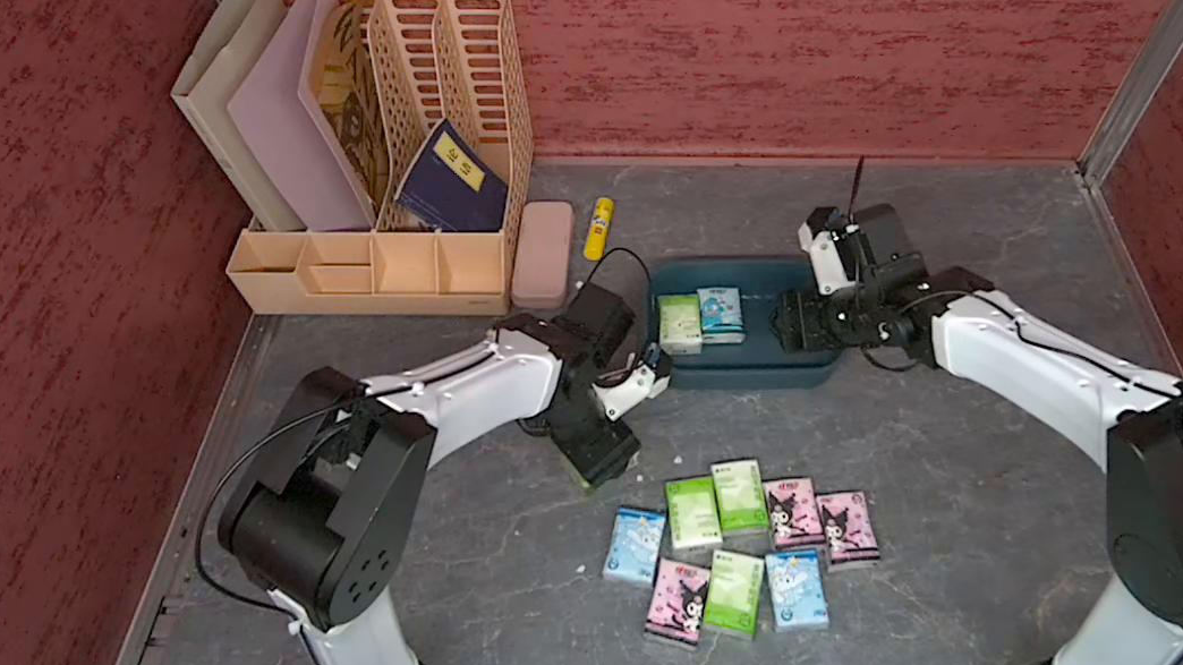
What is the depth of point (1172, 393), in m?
0.509
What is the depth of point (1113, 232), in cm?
122.8
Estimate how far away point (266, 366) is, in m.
1.029
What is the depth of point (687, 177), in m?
1.224
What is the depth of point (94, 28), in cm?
80.1
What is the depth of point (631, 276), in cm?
110.5
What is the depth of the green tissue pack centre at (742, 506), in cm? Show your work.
Real span ~ 9.7 cm
Edge pixels: (734, 460), (749, 552)
Apparent span = sqrt((749 - 734)**2 + (552 - 460)**2) = 93 px
Focal length ~ 820 px
Depth = focal length * real span / apparent span = 820 * 9.7 / 93 = 85.5 cm
